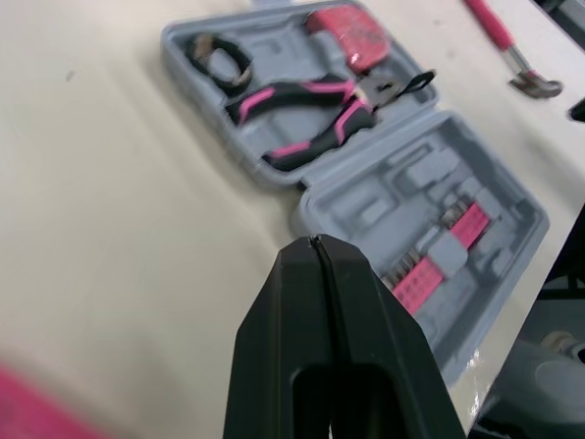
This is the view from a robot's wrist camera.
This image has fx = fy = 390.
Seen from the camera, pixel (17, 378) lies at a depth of 12.5 cm.
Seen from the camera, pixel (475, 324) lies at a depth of 21.2 cm.
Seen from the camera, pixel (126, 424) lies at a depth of 14.1 cm.
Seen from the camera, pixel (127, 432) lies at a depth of 14.0 cm.
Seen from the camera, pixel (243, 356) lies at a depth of 6.1 cm.
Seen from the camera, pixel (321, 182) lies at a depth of 21.3 cm.
